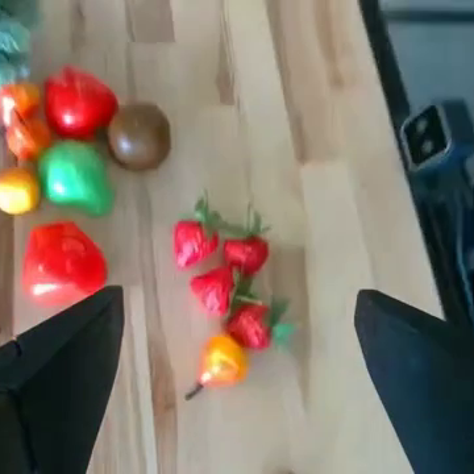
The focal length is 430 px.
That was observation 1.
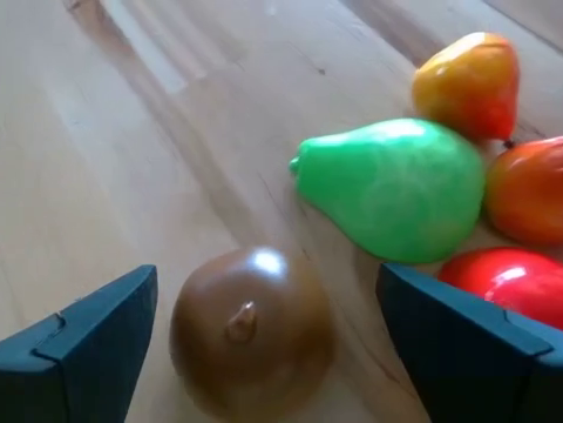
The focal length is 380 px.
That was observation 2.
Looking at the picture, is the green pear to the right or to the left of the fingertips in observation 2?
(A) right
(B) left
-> A
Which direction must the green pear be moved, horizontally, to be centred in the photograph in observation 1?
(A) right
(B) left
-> A
